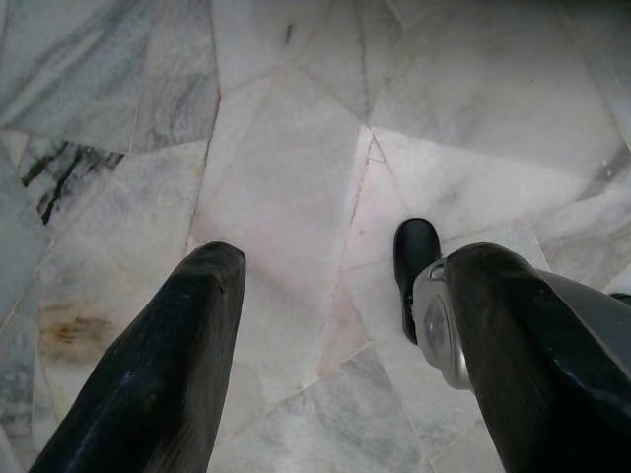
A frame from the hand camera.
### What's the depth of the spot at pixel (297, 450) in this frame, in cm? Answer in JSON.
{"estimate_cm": 67.4}

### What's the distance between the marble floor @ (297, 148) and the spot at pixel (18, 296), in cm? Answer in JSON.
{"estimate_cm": 59.5}

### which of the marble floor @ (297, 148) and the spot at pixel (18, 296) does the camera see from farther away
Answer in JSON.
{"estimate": "spot at pixel (18, 296)"}

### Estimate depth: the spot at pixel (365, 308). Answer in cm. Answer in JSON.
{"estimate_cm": 64.1}

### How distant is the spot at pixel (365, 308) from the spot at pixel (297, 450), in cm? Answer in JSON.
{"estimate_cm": 27.2}

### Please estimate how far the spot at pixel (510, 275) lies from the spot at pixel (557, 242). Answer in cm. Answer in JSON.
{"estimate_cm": 61.4}

